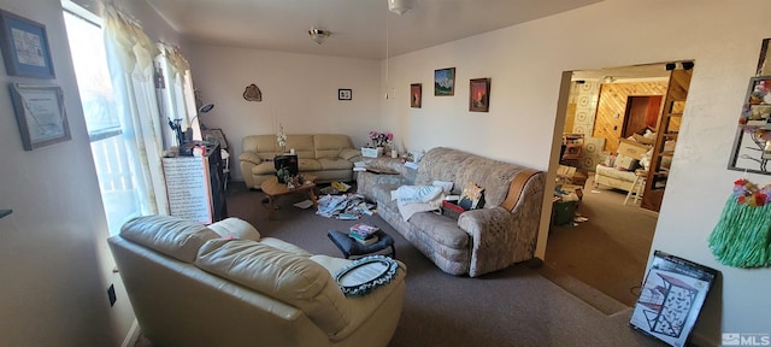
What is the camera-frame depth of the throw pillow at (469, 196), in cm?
302.9
